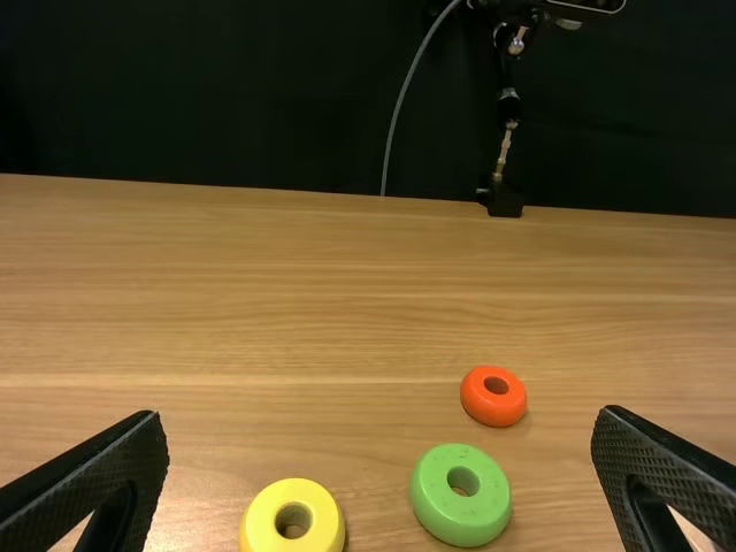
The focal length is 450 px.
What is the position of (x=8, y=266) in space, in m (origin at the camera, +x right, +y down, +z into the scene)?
(-0.312, -0.007, 0.382)

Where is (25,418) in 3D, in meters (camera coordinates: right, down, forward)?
(-0.200, 0.083, 0.257)

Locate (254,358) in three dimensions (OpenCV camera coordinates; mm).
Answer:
(-83, 60, 319)

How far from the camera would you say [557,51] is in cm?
64.1

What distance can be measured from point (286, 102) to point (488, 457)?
1.713 ft

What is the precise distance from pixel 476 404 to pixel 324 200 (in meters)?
0.371

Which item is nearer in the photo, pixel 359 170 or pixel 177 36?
pixel 177 36

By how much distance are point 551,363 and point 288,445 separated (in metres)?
0.212

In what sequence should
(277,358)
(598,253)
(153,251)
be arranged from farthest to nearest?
(598,253) → (153,251) → (277,358)

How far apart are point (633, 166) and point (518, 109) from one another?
28.8cm

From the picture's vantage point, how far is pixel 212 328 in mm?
343

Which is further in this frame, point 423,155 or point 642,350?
point 423,155

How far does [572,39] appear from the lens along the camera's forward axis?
635 millimetres

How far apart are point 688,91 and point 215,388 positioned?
2.630ft

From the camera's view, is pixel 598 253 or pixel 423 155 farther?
pixel 423 155

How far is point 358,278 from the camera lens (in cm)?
42.9

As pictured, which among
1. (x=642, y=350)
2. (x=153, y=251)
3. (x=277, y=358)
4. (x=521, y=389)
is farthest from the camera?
(x=153, y=251)

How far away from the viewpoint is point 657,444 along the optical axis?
0.222ft

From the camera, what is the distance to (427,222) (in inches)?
22.16

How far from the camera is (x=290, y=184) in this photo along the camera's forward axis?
0.664 meters

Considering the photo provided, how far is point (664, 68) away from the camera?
0.670 m

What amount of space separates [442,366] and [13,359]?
0.958ft

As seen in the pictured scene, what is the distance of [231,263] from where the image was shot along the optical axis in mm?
426
